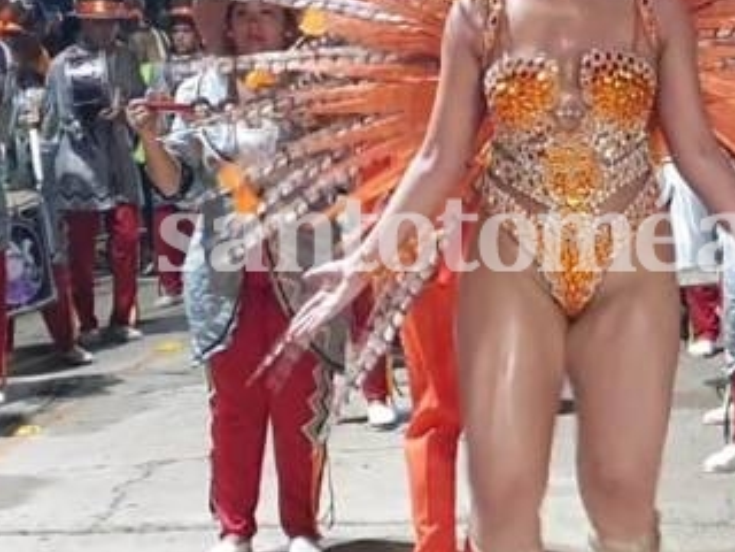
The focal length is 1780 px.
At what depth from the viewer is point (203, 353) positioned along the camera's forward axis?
19.0 ft

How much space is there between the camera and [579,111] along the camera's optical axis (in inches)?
150

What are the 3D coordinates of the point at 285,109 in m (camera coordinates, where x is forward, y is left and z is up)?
(4.24, 0.19, 0.39)

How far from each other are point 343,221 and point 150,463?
3479 millimetres

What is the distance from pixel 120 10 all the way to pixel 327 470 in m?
5.40

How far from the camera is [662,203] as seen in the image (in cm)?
401

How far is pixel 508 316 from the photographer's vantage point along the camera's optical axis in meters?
3.81

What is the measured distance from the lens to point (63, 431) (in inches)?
341

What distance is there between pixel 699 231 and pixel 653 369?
4.40 metres

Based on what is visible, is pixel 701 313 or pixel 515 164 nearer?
pixel 515 164

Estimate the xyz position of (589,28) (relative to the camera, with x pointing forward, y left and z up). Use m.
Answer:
(3.83, -0.48, 0.54)

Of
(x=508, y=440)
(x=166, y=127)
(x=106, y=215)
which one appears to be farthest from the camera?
(x=106, y=215)

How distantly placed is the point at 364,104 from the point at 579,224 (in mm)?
692

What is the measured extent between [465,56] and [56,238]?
733 cm

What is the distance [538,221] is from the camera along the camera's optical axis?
383 centimetres

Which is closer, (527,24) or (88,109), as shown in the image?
(527,24)

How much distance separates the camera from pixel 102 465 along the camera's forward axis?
304 inches

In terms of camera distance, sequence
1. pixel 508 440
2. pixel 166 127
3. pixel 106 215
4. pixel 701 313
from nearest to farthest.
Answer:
pixel 508 440
pixel 166 127
pixel 701 313
pixel 106 215

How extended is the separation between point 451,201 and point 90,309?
26.2 feet

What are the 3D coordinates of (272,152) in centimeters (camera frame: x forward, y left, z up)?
(425, 22, 29)

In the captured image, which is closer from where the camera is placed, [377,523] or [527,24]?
[527,24]

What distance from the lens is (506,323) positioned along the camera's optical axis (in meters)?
3.81

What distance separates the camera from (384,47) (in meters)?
4.20
